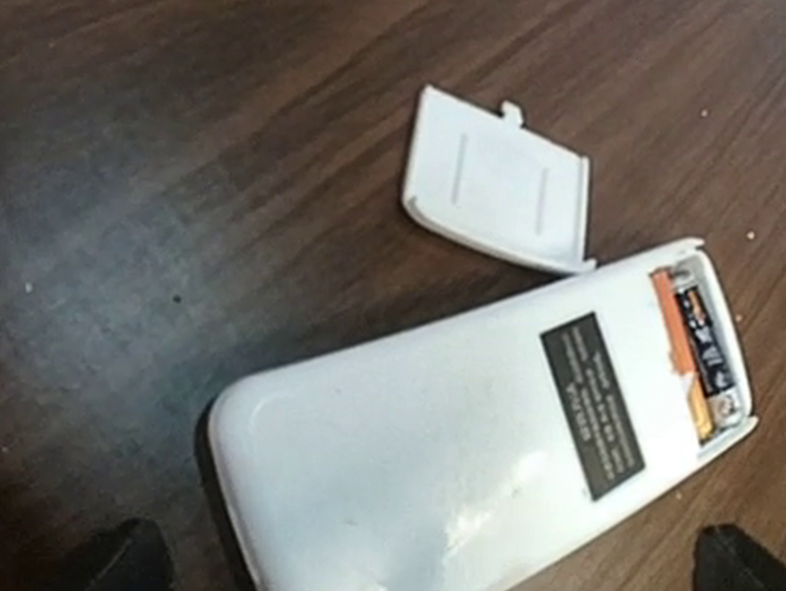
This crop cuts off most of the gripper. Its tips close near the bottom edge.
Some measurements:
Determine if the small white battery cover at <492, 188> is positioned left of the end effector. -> Nope.
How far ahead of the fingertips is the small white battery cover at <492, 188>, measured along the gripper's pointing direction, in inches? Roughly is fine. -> Around 3 inches forward.
